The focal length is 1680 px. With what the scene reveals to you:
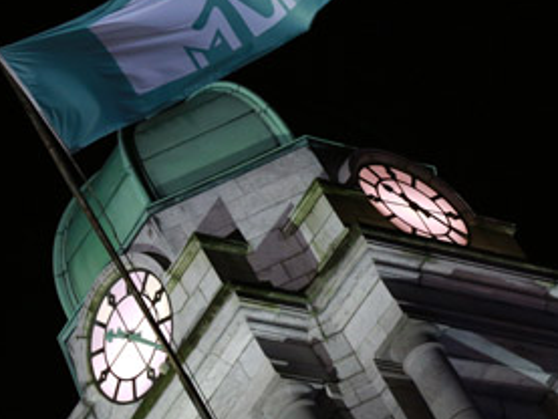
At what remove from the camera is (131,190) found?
33.5m

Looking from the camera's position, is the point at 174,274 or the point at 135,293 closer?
the point at 135,293

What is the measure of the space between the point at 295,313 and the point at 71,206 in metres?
8.35

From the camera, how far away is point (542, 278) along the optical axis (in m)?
31.1

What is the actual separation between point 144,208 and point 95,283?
1781 mm

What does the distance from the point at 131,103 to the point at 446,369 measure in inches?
266

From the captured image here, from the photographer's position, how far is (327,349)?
28969mm

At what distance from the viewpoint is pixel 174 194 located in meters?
33.0

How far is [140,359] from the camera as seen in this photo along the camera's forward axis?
32.0 metres

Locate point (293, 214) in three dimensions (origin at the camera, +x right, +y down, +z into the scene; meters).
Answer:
(0.26, 0.09, 31.11)

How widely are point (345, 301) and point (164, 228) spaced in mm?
4907

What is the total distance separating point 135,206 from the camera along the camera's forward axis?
33.2 meters

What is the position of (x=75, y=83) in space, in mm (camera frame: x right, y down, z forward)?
(-3006, -1861, 24984)

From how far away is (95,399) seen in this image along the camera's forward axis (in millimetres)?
32653

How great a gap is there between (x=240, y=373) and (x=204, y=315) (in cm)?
121

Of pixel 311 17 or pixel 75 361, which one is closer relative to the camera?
pixel 311 17

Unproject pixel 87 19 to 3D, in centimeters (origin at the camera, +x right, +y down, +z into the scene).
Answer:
(-291, -289, 2569)

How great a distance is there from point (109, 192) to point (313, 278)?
617 centimetres

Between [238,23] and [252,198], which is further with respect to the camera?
[252,198]

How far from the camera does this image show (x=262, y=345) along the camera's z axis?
93.6 feet

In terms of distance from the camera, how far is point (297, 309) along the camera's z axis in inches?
1153
